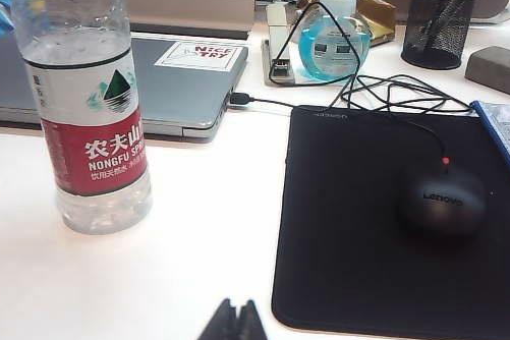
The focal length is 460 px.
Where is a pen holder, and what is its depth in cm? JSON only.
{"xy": [438, 23], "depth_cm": 61.8}
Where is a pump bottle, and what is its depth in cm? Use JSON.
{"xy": [331, 38], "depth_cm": 55.6}
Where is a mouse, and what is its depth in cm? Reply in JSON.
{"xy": [443, 199], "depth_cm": 33.0}
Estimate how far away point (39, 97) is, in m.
0.278
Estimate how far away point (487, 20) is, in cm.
85.1
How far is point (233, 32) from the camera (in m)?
0.747
